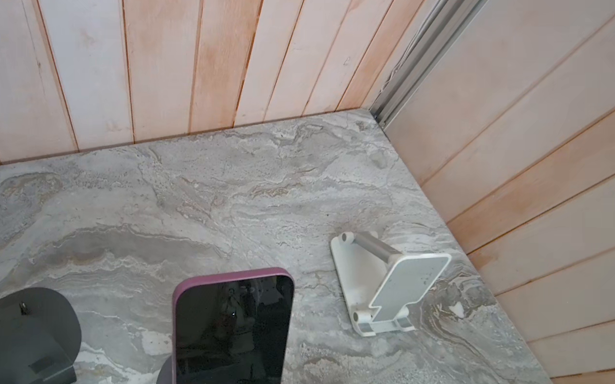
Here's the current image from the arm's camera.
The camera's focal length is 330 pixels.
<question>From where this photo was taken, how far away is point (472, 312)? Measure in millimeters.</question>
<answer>442 mm</answer>
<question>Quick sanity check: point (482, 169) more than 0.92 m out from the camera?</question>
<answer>No</answer>
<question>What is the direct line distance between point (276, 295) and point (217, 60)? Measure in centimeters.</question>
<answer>28.5 cm</answer>
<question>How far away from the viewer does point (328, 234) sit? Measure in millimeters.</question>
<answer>413 mm</answer>
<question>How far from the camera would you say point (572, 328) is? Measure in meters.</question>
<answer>0.477 m</answer>
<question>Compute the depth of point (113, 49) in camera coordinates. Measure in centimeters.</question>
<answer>29.9 cm</answer>
